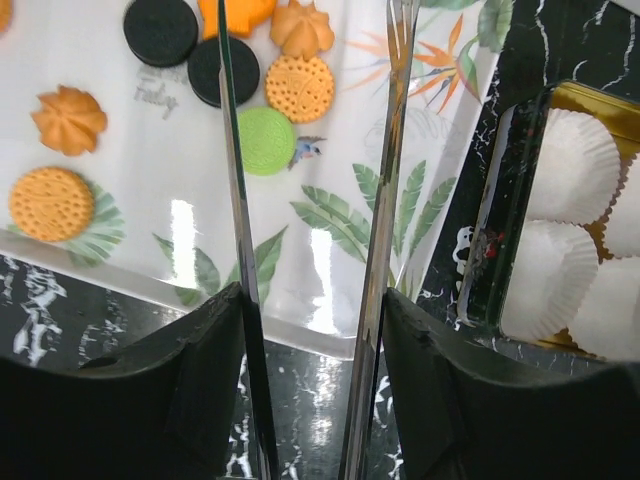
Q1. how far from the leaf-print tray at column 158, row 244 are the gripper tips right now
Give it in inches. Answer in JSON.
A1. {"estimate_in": 6.2}

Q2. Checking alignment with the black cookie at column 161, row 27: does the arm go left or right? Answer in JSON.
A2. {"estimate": "left"}

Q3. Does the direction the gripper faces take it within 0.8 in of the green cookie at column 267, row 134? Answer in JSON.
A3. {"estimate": false}

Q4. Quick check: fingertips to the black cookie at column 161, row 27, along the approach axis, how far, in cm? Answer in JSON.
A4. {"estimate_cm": 18.1}

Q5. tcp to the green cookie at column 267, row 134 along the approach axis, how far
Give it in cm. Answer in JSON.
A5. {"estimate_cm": 13.8}

